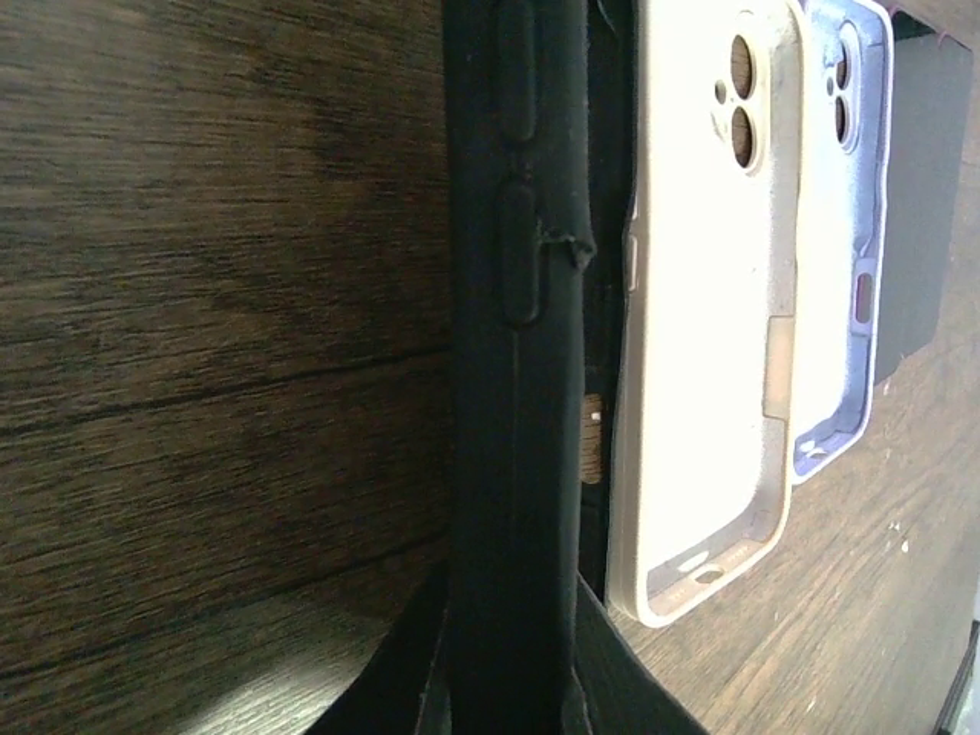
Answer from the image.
Query: Test item: indicate whether the lilac case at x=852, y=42 is located left or right of the gripper.
Options: left | right
Result: right
